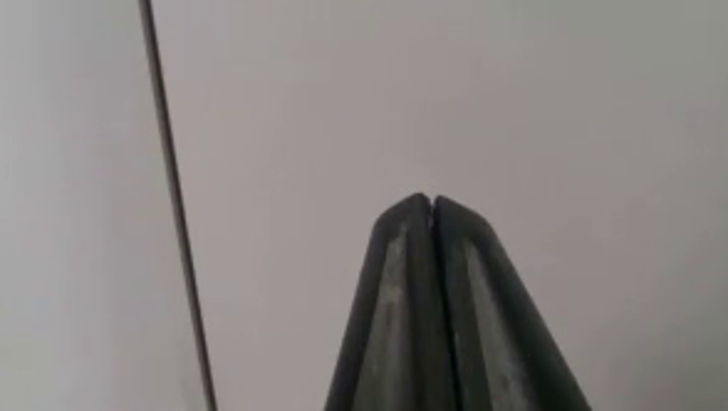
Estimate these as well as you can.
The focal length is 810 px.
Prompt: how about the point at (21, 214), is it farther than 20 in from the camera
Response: Yes.

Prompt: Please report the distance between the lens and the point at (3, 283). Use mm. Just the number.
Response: 661

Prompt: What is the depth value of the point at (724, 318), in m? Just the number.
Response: 0.381

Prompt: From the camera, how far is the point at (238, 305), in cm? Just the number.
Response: 35.6

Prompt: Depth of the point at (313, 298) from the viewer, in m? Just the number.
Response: 0.358

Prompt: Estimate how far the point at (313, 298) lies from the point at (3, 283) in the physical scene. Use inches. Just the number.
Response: 16.1

